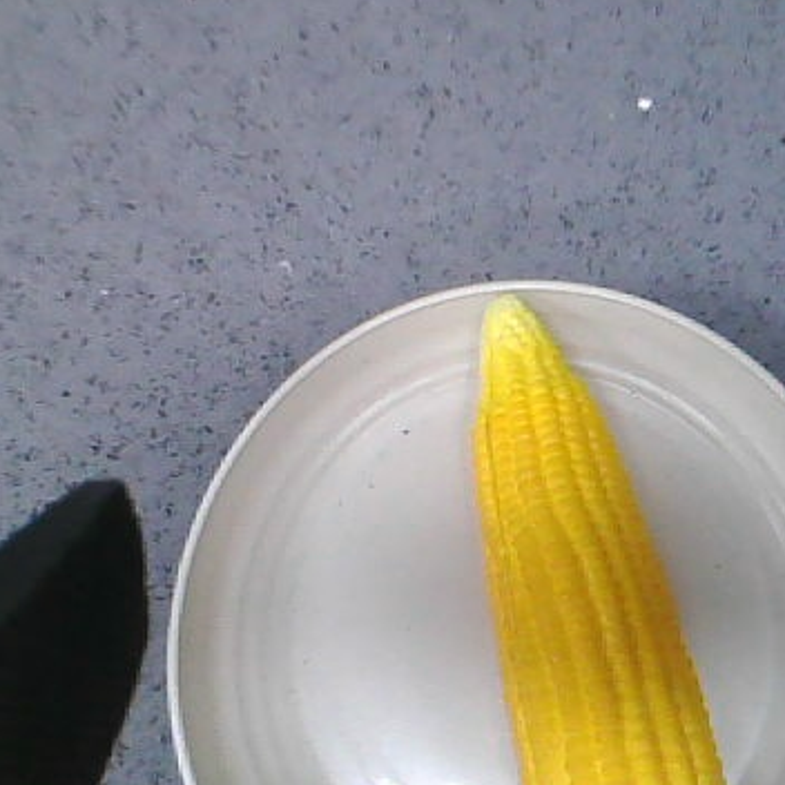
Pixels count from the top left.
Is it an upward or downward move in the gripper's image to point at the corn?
down
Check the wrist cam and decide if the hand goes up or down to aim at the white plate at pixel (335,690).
down
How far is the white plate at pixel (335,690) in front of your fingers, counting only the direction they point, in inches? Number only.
5.8
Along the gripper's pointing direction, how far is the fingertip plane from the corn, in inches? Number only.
4.2
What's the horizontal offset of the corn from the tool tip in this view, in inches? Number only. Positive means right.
1.2
